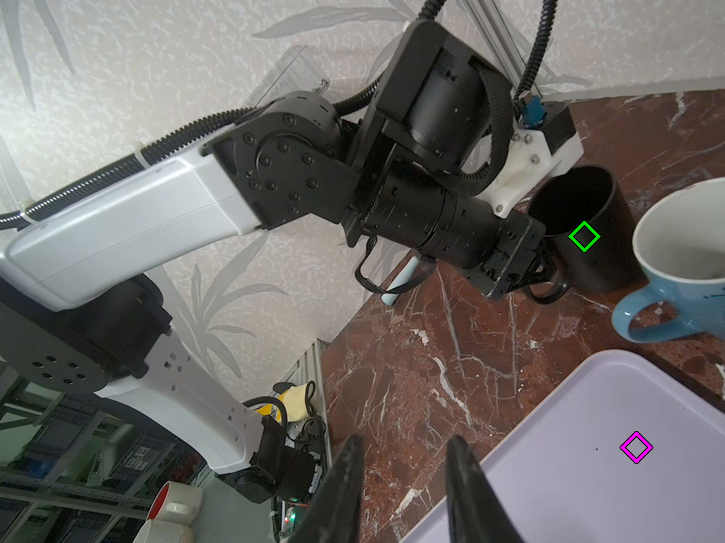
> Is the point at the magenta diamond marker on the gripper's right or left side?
right
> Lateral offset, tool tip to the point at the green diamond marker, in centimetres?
right: 16.8
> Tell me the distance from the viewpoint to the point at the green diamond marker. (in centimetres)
27.3
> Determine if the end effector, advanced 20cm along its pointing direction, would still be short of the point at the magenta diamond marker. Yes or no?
No.
